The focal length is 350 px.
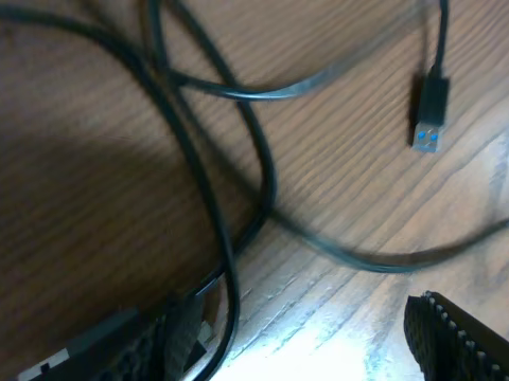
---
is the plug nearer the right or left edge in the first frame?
right
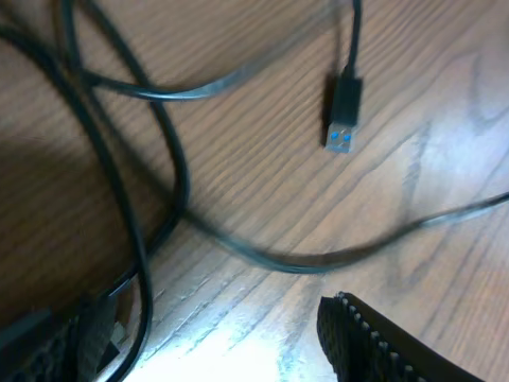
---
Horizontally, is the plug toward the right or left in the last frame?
right
